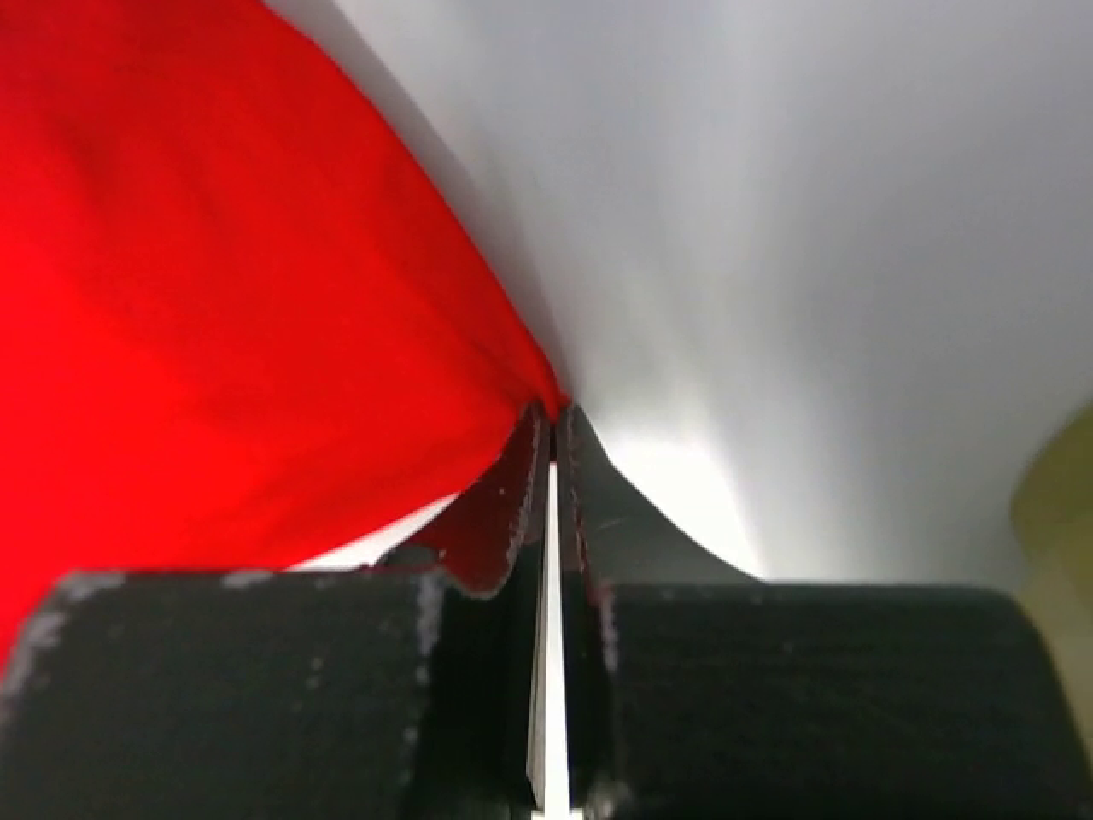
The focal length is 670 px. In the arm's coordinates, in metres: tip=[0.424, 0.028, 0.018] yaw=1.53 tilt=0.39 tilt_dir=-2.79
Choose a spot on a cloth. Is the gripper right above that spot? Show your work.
Cloth: pixel (263, 349)
Spot straight below the gripper: (556, 461)
Error right in the picture ≈ -0.068 m
Error up in the picture ≈ 0.026 m
Picture right, in the arm's axes = (cos(yaw), sin(yaw)) = (cos(1.53), sin(1.53)) = (0.041, 0.999)
Picture up, in the arm's axes = (-sin(yaw), cos(yaw)) = (-0.999, 0.041)
Move = error right · picture right + error up · picture up = -0.068 · (0.041, 0.999) + 0.026 · (-0.999, 0.041) = (-0.029, -0.067) m
Goal = tip + move = (0.424, 0.028) + (-0.029, -0.067) = (0.395, -0.039) m
Distance to move = √((-0.029)² + (-0.067)²) = 0.073 m
Lined up (within 0.02 m)? 0.073 ≥ 0.02, so no
